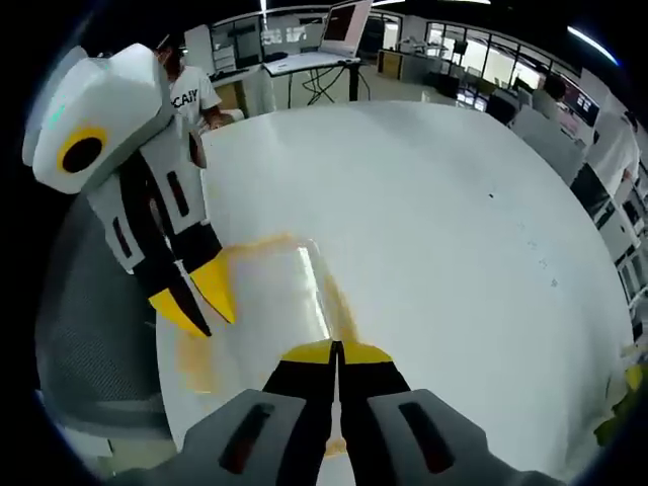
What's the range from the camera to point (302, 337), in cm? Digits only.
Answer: 20.6
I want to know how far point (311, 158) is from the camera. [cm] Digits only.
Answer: 37.7
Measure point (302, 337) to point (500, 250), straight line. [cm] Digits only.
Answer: 31.0
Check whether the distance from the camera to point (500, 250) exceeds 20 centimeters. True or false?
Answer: true
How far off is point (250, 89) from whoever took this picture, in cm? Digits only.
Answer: 156.3
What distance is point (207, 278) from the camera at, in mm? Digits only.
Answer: 107
